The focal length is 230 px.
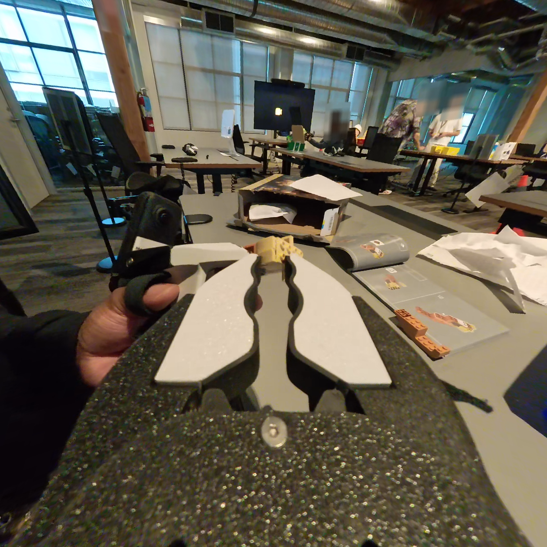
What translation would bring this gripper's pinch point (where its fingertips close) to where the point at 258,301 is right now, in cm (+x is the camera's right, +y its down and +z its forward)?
(-2.2, 5.0, 18.7)

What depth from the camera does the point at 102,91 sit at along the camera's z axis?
16.032ft

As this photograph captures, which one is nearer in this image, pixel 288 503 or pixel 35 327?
pixel 288 503

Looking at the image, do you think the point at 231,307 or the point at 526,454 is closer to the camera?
the point at 231,307

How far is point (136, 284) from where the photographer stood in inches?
6.33

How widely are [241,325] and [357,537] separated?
0.183ft

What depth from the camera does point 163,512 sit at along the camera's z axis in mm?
39

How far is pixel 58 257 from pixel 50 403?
2.307m

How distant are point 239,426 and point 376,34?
7.210m

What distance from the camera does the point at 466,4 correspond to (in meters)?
4.063

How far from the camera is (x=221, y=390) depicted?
0.067 meters

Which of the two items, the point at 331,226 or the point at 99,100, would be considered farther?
the point at 99,100

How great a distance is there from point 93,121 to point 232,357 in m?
6.020

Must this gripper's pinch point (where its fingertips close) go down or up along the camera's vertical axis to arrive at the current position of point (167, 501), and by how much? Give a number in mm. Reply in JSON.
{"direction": "down", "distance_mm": 50}

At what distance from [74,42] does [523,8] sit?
816.8cm

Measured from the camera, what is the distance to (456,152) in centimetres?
391.0

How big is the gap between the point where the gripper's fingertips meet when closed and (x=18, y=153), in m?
4.135

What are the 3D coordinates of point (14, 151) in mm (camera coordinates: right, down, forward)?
(-2950, -1390, 2619)

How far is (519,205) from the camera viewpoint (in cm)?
134.4

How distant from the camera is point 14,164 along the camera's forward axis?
256.9 centimetres

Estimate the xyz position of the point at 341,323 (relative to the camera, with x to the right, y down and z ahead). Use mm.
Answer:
(25, 18, 83)

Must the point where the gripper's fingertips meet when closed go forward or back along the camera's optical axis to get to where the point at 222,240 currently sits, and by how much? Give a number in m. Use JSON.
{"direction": "forward", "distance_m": 0.362}

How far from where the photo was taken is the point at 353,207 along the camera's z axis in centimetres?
77.9

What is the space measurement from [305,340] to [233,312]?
29mm

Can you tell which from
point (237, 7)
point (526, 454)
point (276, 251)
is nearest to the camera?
point (276, 251)

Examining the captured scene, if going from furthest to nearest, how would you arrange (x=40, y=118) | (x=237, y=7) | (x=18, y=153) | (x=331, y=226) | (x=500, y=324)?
(x=237, y=7) → (x=40, y=118) → (x=18, y=153) → (x=331, y=226) → (x=500, y=324)

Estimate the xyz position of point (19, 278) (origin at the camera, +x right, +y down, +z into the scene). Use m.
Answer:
(-1.792, 0.035, 1.617)
